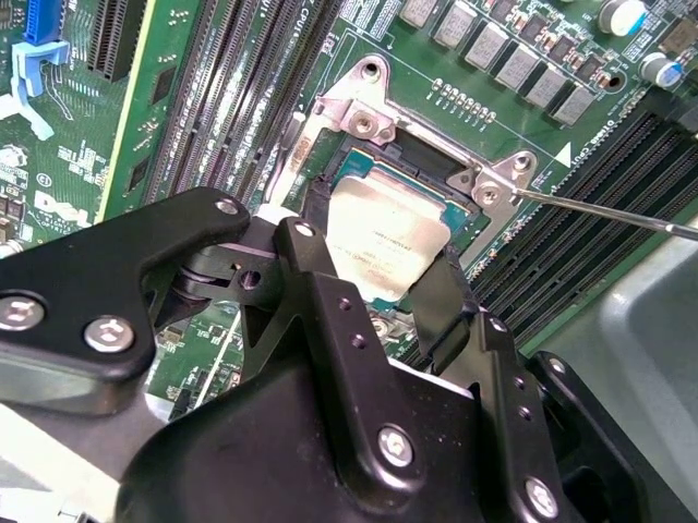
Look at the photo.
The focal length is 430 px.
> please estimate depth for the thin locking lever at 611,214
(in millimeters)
106 millimeters.
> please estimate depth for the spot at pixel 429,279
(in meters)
Close to 0.149 meters.
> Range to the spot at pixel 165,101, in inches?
About 4.9 inches from the camera.
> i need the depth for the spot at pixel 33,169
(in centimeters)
It's about 14.9 centimeters away.
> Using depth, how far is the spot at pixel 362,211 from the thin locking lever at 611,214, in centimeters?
~7.0 centimeters
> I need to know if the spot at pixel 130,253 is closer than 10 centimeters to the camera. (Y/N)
Y
